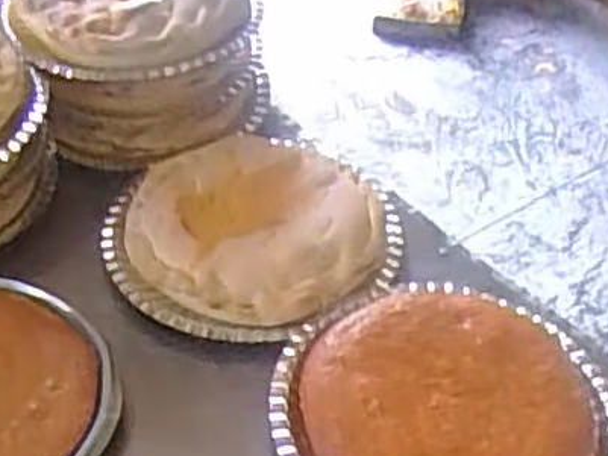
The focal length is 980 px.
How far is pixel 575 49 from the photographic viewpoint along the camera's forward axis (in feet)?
8.063

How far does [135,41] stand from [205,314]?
8.95 inches

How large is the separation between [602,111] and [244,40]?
1.713m

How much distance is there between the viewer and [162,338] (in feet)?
2.215

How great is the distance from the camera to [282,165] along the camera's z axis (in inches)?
30.05

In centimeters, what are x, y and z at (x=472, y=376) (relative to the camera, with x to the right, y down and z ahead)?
(10.6, 9.4, 62.2)

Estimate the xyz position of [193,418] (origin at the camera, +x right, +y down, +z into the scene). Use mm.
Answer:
(-71, 123, 624)

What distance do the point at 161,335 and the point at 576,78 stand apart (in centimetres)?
192.7

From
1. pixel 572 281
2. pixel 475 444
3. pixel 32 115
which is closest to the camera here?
pixel 475 444

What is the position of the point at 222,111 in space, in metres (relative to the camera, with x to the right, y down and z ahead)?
(-0.069, -0.098, 0.822)

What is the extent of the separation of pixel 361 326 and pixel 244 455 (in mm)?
117

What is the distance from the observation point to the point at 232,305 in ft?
2.211

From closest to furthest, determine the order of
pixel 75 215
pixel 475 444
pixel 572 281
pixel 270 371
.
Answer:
pixel 475 444, pixel 270 371, pixel 75 215, pixel 572 281

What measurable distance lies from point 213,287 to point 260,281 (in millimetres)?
33

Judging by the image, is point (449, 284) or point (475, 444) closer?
point (475, 444)

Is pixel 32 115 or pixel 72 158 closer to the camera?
pixel 32 115

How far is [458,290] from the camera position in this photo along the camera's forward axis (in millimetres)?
704

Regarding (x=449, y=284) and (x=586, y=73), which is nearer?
(x=449, y=284)

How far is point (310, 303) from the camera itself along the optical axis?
67.5cm

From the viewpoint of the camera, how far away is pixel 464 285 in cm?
71.0

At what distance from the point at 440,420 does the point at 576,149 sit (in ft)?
5.866

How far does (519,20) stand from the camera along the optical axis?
2.626 m

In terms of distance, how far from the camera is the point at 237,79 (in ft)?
2.720
